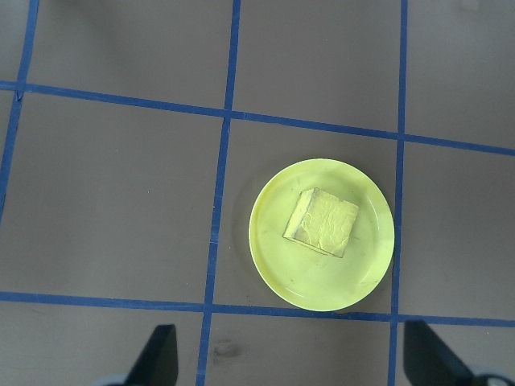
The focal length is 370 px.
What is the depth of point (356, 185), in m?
0.473
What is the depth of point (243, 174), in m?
0.460
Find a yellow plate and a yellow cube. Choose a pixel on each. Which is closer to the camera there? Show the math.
Yellow plate: at (314, 281), depth ≈ 45.7 cm
Yellow cube: at (323, 219), depth ≈ 40.8 cm
Comparison: 40.8 < 45.7
Closer: yellow cube
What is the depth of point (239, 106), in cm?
46.7
